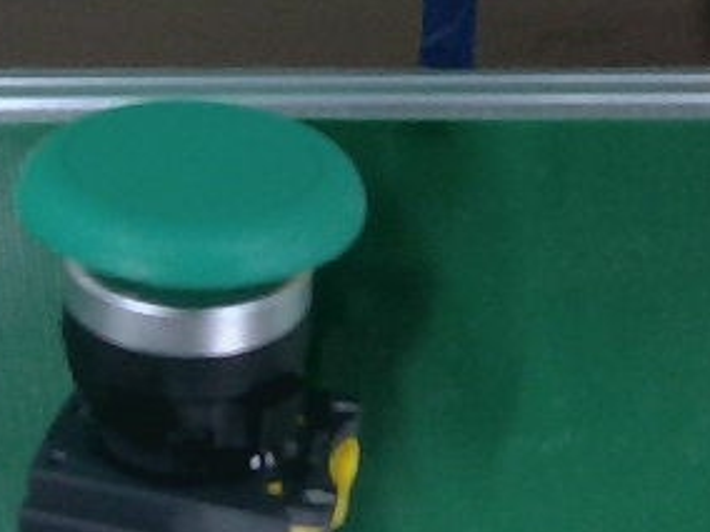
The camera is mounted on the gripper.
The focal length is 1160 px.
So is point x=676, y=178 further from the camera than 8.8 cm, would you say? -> yep
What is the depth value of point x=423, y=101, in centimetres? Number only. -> 14.7
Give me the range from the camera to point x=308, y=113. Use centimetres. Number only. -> 14.7
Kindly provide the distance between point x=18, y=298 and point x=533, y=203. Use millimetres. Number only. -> 69
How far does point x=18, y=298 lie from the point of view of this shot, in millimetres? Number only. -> 154
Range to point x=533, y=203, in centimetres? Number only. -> 15.2
